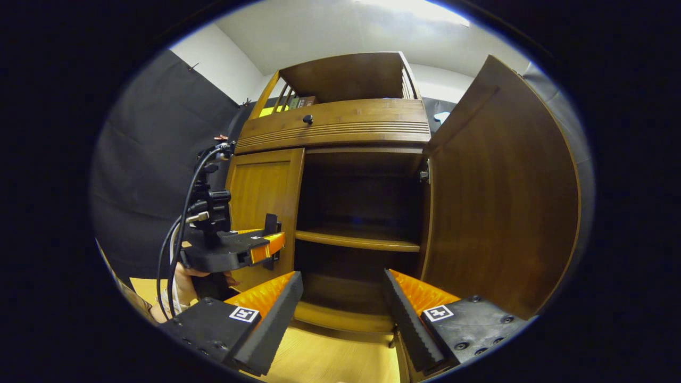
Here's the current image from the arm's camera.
the shoe cabinet near (340, 125) observed depth (m):
0.377
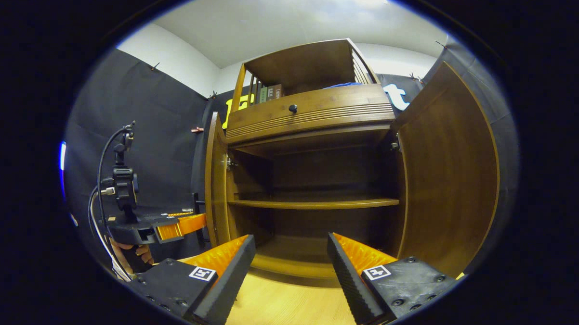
the shoe cabinet near (313, 119) observed depth (m):
0.424
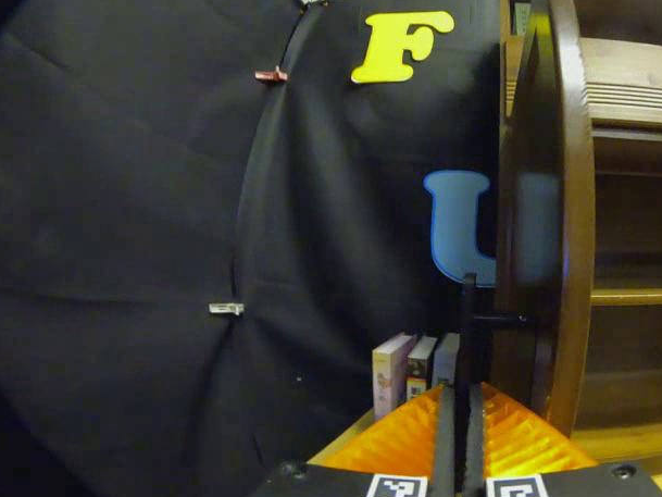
the books near (413, 367) observed depth (m):
0.527
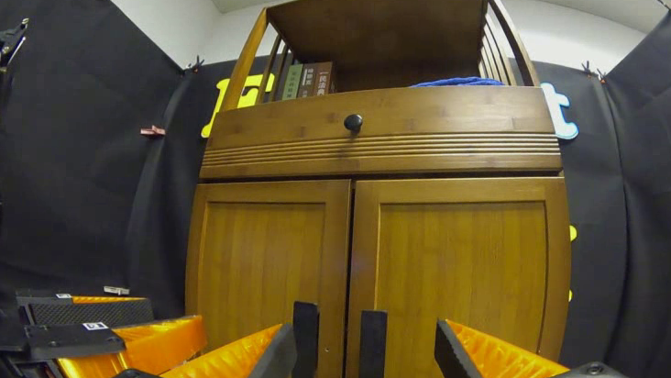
the surface at (380, 145) observed depth (m):
0.395
